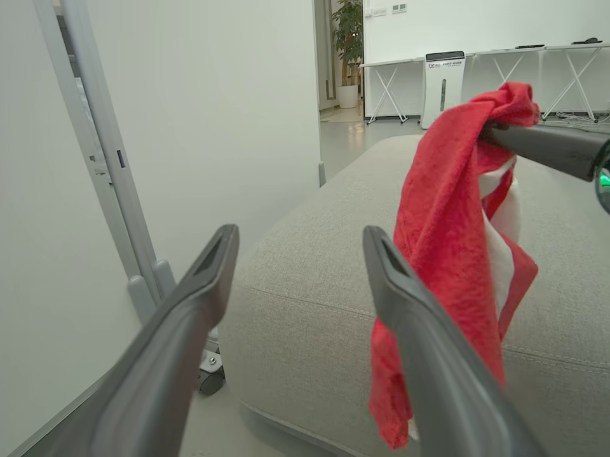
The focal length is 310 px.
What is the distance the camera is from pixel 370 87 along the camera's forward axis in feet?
11.747

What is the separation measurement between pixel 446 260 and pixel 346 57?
197.65 inches

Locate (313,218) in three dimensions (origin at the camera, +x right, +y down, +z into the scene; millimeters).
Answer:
(16, -18, 554)

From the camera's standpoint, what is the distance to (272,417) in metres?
0.475

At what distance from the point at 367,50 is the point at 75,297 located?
3738mm

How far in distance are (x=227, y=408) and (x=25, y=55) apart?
2.310ft

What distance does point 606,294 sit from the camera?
13.34 inches

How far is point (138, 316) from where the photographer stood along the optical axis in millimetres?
665

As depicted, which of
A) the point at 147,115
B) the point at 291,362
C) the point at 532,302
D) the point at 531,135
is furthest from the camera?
the point at 147,115

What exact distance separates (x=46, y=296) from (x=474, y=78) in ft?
12.221

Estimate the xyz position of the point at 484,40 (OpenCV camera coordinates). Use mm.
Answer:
(1701, -1778, 2879)

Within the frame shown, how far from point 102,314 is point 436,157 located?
2.151ft

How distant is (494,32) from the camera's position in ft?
9.238

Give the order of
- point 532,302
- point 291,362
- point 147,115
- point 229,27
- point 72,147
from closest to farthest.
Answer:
point 532,302 → point 291,362 → point 72,147 → point 147,115 → point 229,27

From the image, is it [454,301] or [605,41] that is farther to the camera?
[605,41]

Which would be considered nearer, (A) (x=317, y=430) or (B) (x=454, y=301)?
(B) (x=454, y=301)

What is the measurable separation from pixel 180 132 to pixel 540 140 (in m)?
0.699

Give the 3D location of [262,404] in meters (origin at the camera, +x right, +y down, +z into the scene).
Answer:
(-0.064, 0.269, 0.474)

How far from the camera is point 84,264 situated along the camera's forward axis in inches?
21.56

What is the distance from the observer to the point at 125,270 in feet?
2.056

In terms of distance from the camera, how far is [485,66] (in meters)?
2.993

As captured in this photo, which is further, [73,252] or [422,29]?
[422,29]

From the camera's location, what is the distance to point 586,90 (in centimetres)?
273.8
